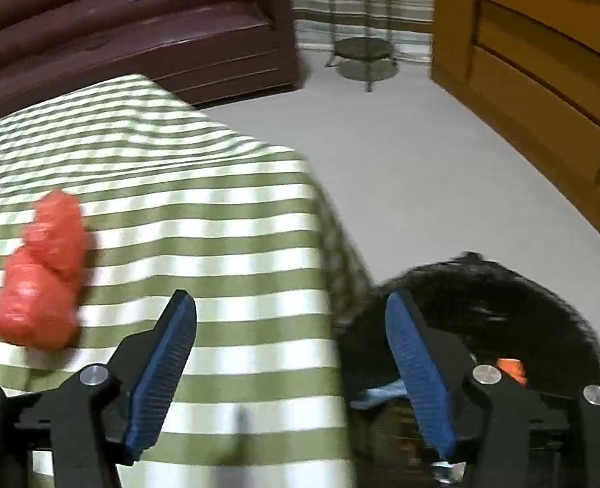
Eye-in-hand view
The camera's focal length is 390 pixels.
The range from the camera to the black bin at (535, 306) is 0.274 m.
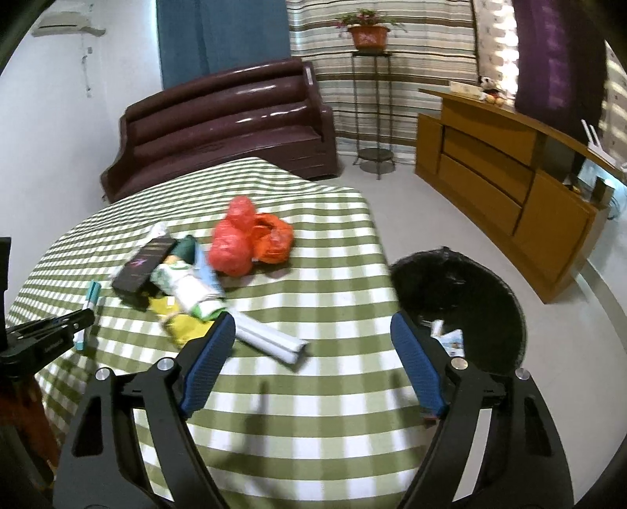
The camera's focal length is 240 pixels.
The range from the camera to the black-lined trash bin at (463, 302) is 0.324 m.
